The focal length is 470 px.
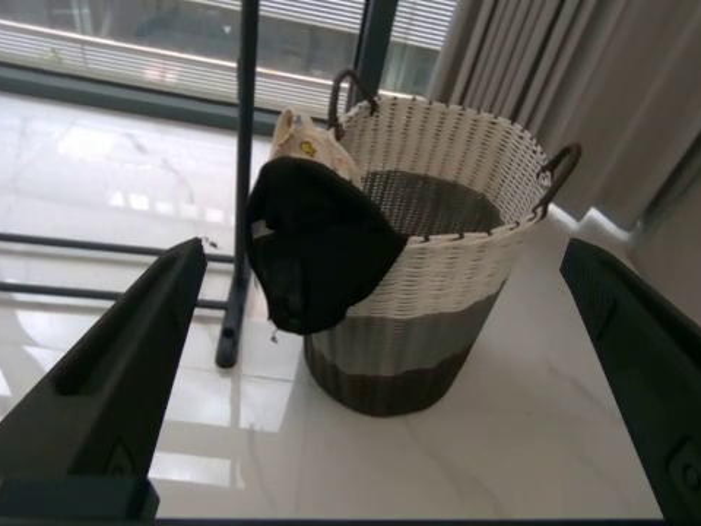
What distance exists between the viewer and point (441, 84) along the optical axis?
4.413 feet

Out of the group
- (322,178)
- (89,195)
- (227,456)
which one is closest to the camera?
(322,178)

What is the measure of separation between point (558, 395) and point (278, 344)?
662 mm

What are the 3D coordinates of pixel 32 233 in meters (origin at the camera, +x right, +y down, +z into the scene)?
(-0.769, -0.073, 1.129)

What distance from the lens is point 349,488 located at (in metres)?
0.849

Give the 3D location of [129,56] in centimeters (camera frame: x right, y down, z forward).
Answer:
(-71.1, -66.6, 150.4)

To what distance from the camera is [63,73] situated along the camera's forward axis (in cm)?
153.2

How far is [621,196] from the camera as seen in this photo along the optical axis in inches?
59.95

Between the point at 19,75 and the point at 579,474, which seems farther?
the point at 19,75

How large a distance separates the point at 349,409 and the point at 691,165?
126.7cm

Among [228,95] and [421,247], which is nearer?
[421,247]

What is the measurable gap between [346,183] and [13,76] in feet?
4.843

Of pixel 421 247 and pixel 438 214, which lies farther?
pixel 438 214

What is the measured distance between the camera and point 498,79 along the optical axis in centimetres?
132.3

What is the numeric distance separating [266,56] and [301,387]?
1.058 m

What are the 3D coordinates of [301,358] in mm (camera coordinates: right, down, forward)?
(-106, 206, 1030)

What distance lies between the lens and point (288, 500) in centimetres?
80.4

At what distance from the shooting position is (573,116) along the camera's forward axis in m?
1.358

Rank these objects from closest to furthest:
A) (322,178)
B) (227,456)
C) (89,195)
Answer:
(322,178) < (227,456) < (89,195)

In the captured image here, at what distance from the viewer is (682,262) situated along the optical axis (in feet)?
4.554

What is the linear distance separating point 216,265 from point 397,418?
56.6cm

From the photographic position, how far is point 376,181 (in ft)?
3.381

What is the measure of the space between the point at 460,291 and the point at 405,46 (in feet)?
3.306
